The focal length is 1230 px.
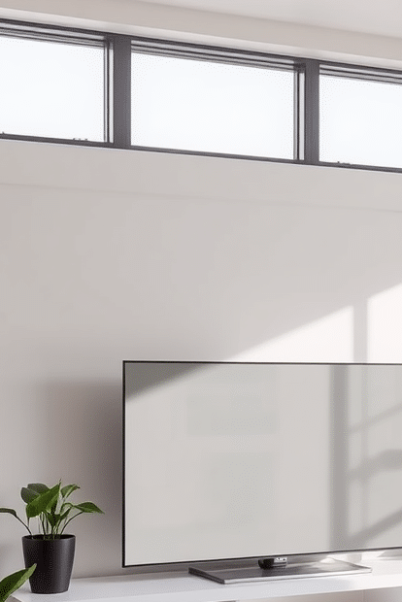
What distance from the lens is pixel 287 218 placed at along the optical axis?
5.25 m

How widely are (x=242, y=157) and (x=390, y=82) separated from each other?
0.87m

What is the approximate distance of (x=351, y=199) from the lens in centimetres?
536

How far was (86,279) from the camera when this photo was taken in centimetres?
489

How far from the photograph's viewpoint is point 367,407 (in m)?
5.11

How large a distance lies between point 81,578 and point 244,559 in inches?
25.4

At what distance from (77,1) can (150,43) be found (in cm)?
35

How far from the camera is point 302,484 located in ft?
16.2

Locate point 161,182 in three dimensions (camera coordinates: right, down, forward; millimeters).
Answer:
(-153, -469, 5018)

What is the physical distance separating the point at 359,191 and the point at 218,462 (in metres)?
1.39

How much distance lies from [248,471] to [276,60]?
1.79m

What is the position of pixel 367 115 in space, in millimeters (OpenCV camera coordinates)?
(742, -821, 5544)

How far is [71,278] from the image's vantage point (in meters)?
4.87

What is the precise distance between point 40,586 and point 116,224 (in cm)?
146

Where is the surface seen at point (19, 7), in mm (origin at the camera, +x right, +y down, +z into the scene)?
(-679, -1103, 4886)

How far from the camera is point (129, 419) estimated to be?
183 inches

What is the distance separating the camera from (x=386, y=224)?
5.45 metres

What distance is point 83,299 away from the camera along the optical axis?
4881 millimetres
